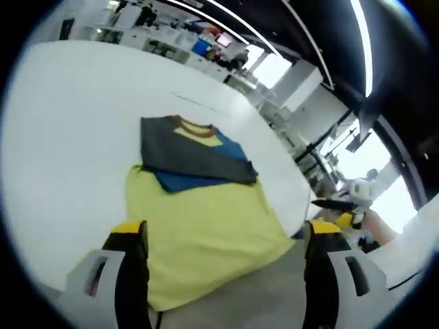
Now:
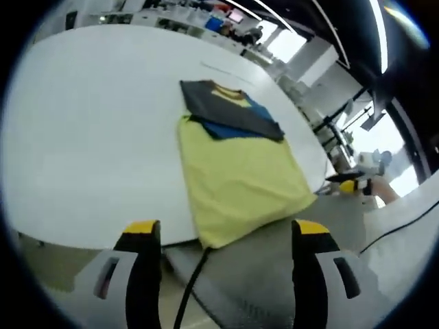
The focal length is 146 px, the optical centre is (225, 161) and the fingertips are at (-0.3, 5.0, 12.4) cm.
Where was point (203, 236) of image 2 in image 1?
[152, 299]
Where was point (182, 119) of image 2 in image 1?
[132, 169]
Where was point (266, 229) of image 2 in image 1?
[226, 288]
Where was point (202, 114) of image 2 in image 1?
[156, 162]
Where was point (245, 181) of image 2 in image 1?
[200, 242]
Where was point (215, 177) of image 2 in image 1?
[164, 240]
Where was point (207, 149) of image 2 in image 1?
[158, 205]
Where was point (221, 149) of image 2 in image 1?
[176, 204]
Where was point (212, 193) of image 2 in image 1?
[160, 257]
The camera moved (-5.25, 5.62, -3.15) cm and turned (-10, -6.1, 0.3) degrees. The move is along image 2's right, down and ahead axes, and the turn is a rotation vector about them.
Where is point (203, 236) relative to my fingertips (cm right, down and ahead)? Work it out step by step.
In image 1: (152, 299)
Lens distortion: too large to triangulate
Depth by eye ≈ 17.3 cm
Right of the camera ≈ -2.9 cm
Down from the camera ≈ 9.9 cm
From the fingertips = (right, down, depth) − fingertips = (-2.9, 9.9, 17.3) − (-0.3, 5.0, 12.4) = (-2.6, 4.9, 4.9) cm
Between the fingers? no
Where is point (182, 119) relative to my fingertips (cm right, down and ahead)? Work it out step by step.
In image 1: (132, 169)
Lens distortion: too large to triangulate
Depth by eye ≈ 25.8 cm
Right of the camera ≈ -8.1 cm
Down from the camera ≈ -7.8 cm
From the fingertips = (right, down, depth) − fingertips = (-8.1, -7.8, 25.8) − (-0.3, 5.0, 12.4) = (-7.8, -12.8, 13.4) cm
Between the fingers? no
